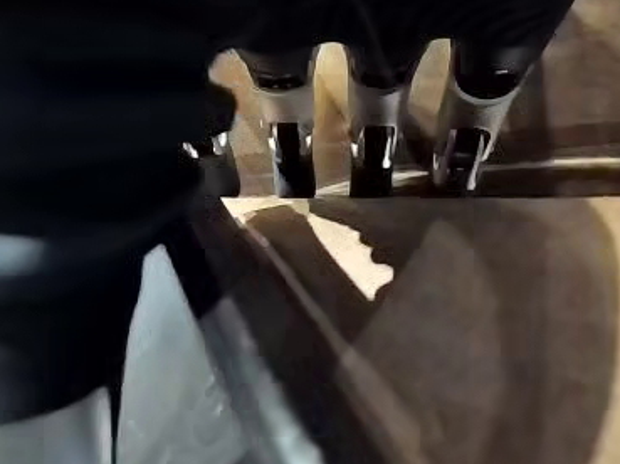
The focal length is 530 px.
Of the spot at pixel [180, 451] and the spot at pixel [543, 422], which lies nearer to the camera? the spot at pixel [543, 422]
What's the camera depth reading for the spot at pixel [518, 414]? ~3.3 inches
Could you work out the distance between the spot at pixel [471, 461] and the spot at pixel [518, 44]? ~2.8 inches
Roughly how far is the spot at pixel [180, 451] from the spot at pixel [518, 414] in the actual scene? ~3.3 inches
